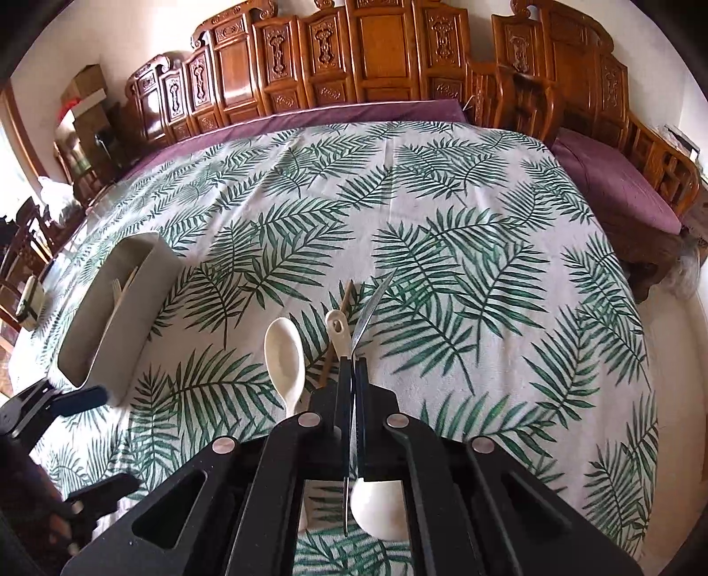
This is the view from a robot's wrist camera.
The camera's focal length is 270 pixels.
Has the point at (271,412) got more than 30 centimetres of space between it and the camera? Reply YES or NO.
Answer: NO
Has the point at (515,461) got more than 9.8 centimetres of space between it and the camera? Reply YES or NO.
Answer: NO
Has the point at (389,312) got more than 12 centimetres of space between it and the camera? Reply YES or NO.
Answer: YES
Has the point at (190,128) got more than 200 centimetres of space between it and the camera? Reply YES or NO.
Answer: NO
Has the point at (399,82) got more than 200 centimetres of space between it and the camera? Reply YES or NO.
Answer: NO
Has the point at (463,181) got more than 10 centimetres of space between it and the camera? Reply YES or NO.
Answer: YES
